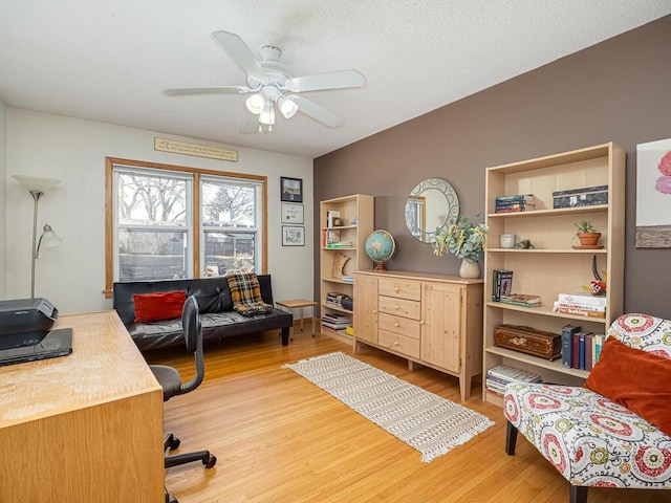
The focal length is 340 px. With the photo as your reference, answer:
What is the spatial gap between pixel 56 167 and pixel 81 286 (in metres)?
1.27

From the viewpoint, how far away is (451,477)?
5.88ft

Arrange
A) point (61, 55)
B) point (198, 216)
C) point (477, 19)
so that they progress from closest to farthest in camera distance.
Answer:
point (477, 19)
point (61, 55)
point (198, 216)

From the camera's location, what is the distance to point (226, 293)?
14.1 ft

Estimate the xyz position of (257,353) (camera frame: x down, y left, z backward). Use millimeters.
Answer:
(1136, 868, -3787)

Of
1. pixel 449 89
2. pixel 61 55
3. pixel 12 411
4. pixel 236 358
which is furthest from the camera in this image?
pixel 236 358

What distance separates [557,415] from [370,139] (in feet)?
11.3

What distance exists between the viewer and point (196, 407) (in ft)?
8.34

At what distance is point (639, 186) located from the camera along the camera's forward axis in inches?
82.8

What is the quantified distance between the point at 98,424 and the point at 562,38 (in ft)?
10.4

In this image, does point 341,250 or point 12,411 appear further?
point 341,250

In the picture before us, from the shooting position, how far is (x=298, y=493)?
167 cm

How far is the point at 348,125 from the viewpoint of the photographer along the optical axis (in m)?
3.81

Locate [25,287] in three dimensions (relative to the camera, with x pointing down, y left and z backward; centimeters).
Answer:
(36, 311, -343)

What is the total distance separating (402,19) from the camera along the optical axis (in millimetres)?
2029

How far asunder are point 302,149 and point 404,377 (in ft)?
10.7

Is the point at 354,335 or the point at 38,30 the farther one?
the point at 354,335

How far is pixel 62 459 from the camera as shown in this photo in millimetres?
967

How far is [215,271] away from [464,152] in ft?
11.0

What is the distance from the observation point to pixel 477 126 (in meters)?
3.04

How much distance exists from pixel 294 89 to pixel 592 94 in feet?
6.70

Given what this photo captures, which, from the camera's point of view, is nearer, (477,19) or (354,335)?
(477,19)

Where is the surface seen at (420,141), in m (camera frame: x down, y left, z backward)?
(-1.14, -0.89, -3.56)
